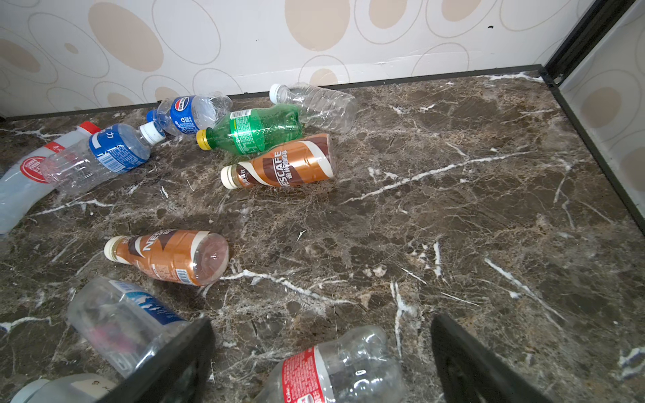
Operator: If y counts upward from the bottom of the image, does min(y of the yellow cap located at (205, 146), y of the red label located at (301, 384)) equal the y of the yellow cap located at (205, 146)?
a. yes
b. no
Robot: b
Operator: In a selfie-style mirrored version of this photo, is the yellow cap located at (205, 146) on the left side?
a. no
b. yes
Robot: a
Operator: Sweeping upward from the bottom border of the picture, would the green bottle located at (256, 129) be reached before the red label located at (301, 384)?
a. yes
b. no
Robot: b
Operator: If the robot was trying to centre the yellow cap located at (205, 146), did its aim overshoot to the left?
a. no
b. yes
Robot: a
